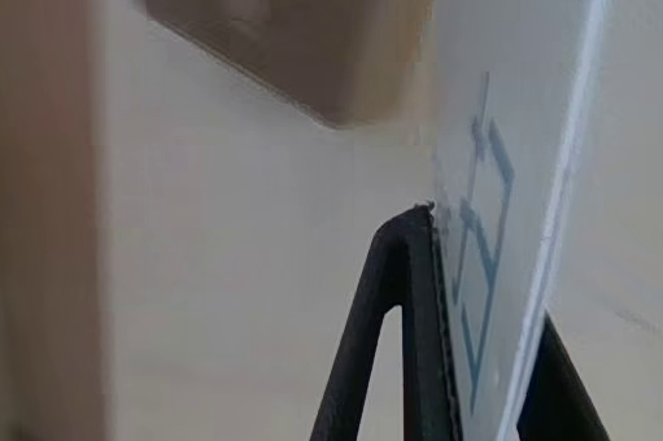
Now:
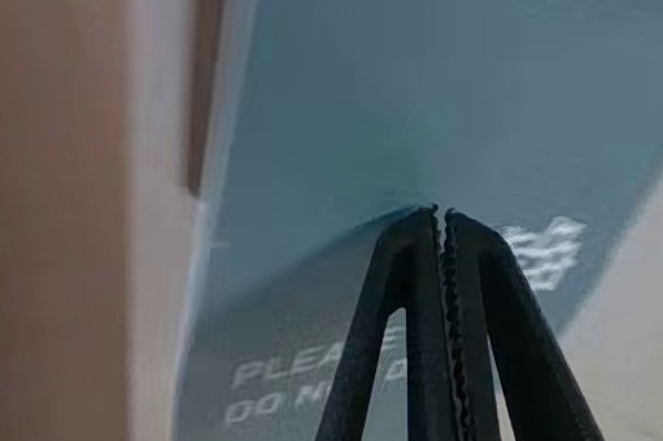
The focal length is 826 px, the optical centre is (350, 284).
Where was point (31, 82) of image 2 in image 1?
out of view
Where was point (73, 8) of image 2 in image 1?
out of view
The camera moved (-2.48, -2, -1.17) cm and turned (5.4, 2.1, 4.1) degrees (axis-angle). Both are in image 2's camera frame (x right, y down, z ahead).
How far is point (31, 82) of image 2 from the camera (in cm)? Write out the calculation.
In image 1: out of view, so can't triangulate
Depth by eye: about 50.1 cm
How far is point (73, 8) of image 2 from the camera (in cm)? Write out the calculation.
In image 1: out of view, so can't triangulate
Depth by eye: about 44.6 cm
